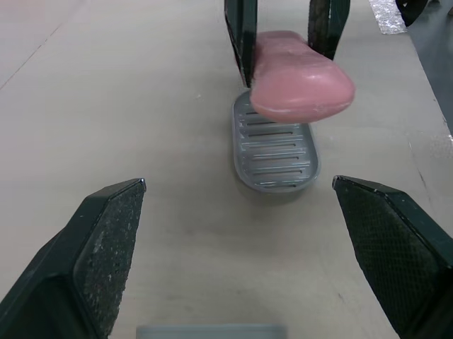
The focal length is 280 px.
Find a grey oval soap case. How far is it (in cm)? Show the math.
Pixel: (276, 152)
Endpoints: (233, 141), (313, 141)
Apparent span = 313 - 233 = 80 px
Actual span ≈ 5.6 cm
Depth = focal length * actual span / apparent span = 280 * 5.6 / 80 = 19.6 cm
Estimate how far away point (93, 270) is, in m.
0.062
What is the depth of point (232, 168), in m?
0.187
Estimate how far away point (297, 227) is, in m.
0.158
